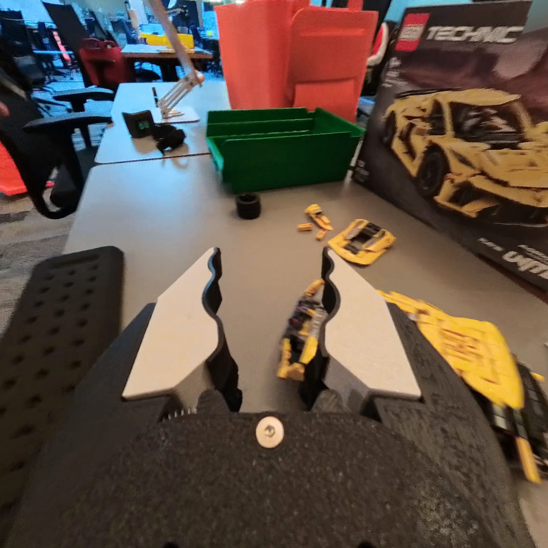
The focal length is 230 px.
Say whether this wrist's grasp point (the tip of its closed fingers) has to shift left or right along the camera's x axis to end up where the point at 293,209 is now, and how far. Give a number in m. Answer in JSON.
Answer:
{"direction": "right", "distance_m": 0.038}

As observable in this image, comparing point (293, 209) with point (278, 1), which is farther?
point (278, 1)

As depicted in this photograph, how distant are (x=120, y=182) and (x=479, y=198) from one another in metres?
0.64

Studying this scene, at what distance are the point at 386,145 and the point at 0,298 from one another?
168.4 centimetres

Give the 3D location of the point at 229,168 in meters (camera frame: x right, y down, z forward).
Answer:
(-0.082, -0.192, 0.419)

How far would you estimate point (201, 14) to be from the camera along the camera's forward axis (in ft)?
15.96

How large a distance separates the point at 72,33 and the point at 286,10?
9.604ft

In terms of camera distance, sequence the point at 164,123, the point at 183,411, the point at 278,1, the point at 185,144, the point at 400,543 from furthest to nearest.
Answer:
the point at 164,123 → the point at 185,144 → the point at 278,1 → the point at 183,411 → the point at 400,543

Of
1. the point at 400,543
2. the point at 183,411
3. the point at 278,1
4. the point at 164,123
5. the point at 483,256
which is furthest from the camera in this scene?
the point at 164,123

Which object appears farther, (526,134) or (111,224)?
(111,224)

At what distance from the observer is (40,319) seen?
23.2 centimetres

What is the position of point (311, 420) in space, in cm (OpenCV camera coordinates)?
(0.8, 3.3, 5.1)

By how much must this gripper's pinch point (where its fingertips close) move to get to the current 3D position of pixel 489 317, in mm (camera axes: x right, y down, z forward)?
(261, 68, 126)

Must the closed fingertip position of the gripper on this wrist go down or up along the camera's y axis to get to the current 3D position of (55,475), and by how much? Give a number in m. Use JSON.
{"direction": "down", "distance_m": 0.056}

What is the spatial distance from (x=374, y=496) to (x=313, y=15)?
72.0cm

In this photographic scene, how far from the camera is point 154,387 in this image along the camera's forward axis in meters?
0.06

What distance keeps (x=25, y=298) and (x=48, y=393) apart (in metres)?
0.13

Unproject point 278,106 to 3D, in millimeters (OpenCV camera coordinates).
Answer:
(11, -428, 590)

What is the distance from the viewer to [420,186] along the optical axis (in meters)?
0.40

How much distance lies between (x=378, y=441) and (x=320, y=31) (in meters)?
0.72

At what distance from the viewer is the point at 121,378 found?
6.4cm

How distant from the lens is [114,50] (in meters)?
2.10

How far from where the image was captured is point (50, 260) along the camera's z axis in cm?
29.3

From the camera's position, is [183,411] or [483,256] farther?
[483,256]

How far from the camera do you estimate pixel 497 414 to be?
0.17 metres

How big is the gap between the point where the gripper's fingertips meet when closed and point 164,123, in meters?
0.88

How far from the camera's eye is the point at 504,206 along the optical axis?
31.4cm
